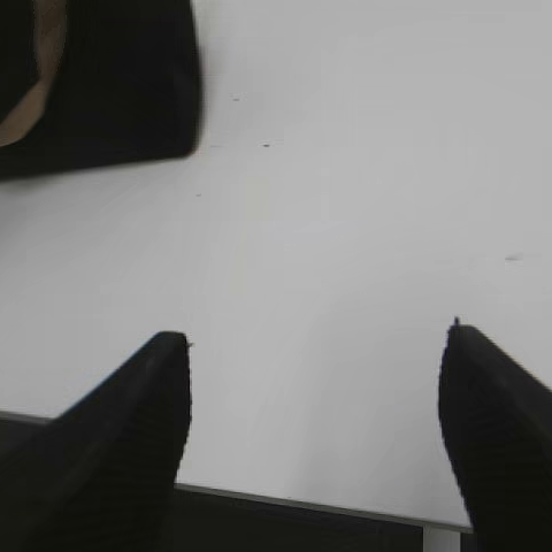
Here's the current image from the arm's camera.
Operator: In the approach direction, what's the distance between the fingertips and the spot seen at [92, 81]? Answer in centimetres. Roughly is fine.
Robot: Approx. 34 cm.
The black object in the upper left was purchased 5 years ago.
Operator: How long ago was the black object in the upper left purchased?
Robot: 5 years ago
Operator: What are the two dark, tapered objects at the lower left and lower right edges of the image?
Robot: Gripper fingers
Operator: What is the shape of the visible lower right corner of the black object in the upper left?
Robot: Slightly rounded
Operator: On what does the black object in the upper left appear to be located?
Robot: The black object appears to be on a white tabletop.
